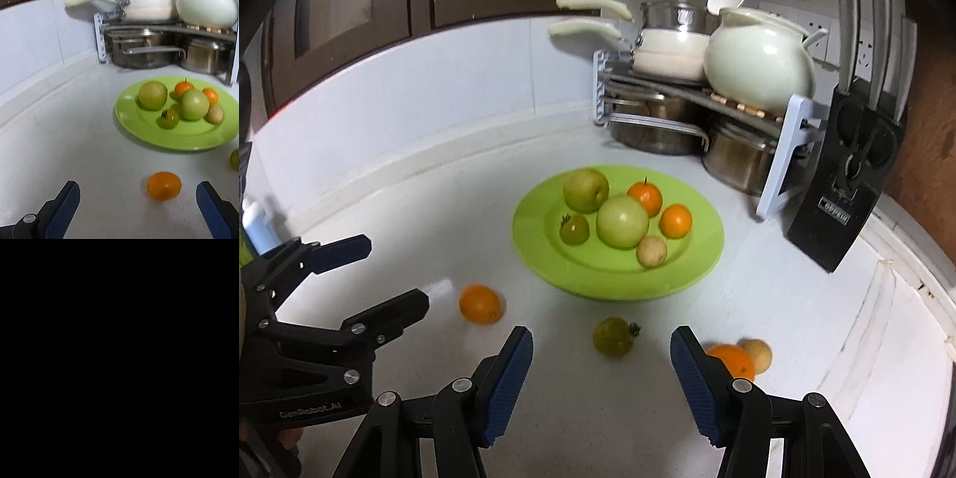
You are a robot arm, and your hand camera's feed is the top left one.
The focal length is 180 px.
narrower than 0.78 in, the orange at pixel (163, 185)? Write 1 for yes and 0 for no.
0
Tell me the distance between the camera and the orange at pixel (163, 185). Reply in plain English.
It's 6.6 in away.
